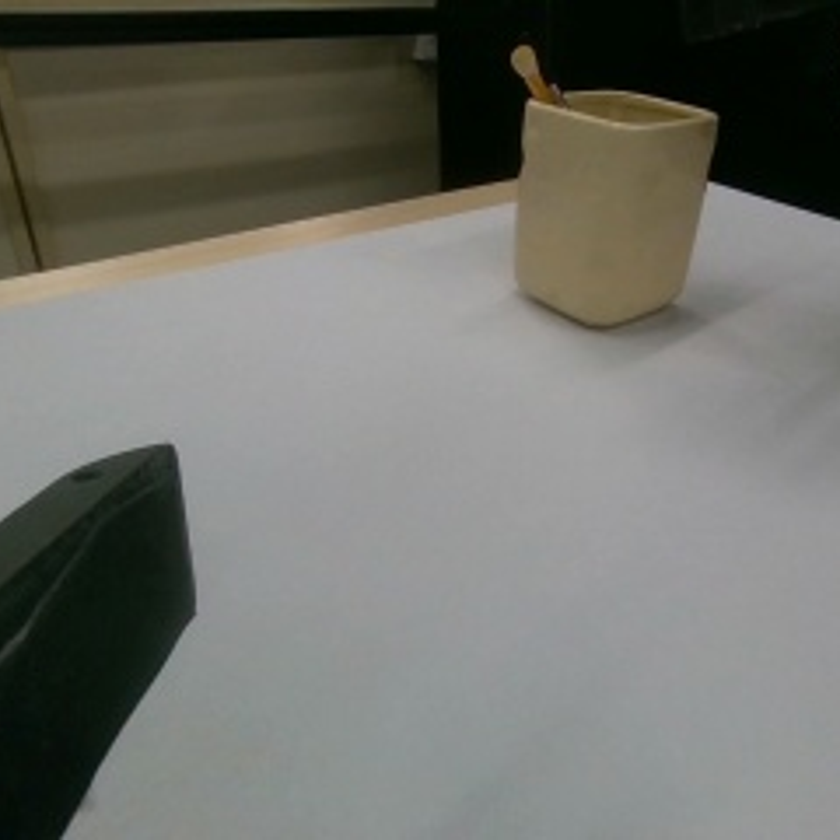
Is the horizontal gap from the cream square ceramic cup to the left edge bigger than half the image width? yes
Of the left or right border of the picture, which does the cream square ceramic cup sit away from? left
